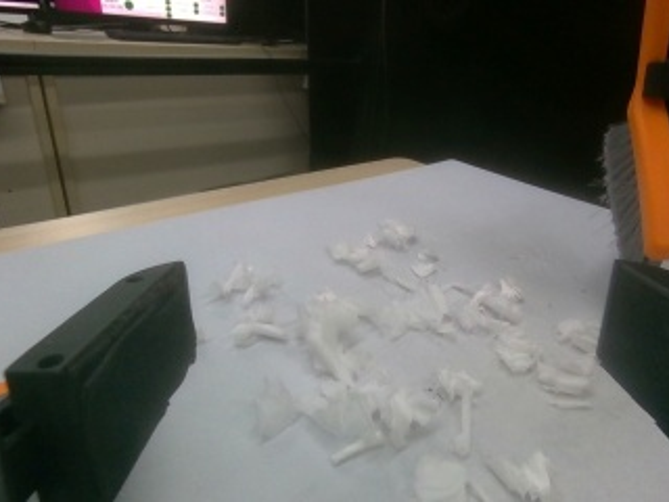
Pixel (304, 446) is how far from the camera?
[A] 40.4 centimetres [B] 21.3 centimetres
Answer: B
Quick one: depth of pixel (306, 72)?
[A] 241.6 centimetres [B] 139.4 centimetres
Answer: B
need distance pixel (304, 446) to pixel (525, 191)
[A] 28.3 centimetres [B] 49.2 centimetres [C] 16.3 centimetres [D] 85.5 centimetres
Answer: B
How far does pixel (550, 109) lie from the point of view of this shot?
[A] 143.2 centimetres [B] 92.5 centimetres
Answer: B
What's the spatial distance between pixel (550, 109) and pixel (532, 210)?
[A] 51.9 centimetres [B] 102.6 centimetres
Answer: A
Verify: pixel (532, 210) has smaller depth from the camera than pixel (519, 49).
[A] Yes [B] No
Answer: A
